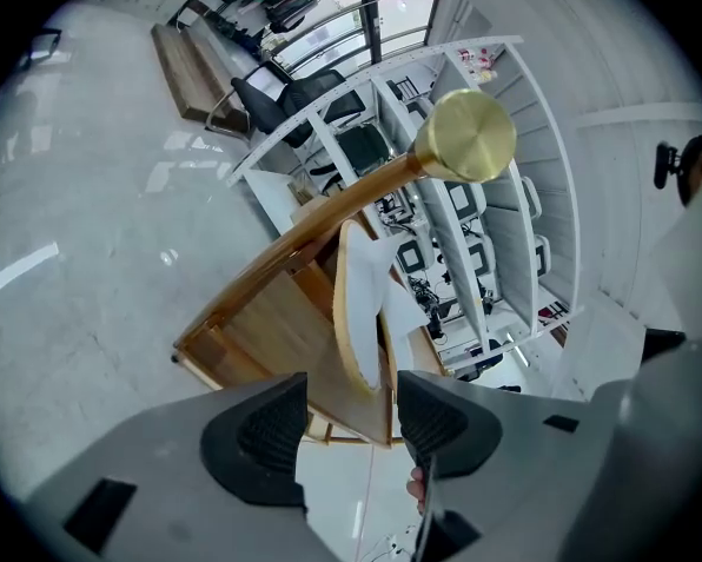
Along the optical axis, what's the offset from point (300, 251) to point (316, 316), in cm? Leave out the unit.
Answer:
34.4
Let me know how far beyond point (390, 222) point (504, 381) sits along the viewing direction. I need it in cm. Leave out the unit.
Answer:
224.8
Next: point (355, 409) or point (338, 127), which is closer to the camera?
Answer:
point (355, 409)
Where along the depth axis is point (412, 186), counting from the camera, in cm? Leave out the unit.
Answer:
129.1
Between point (300, 251) and point (355, 409), what's the distance, in cm? Leave out the unit.
Answer:
48.0
What is the direct line distance between point (316, 316) and point (390, 222), in cm? Leave out the unit.
Answer:
88.3
